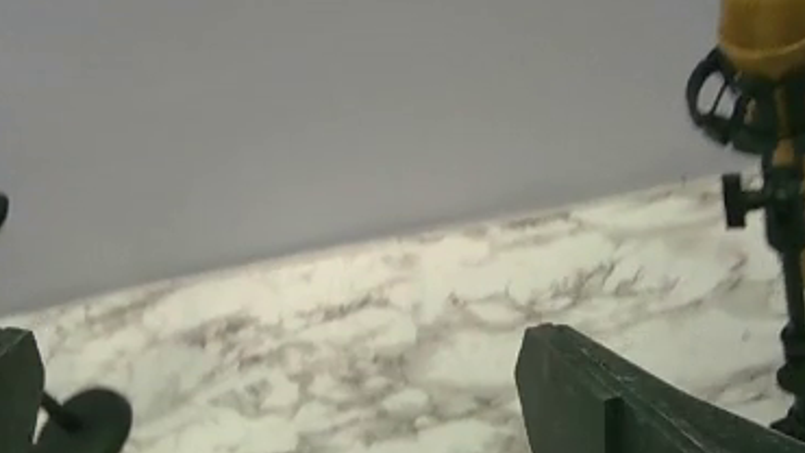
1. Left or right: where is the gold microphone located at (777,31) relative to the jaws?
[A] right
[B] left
A
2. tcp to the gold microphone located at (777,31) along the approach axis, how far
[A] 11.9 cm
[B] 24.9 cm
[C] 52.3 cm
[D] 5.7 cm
B
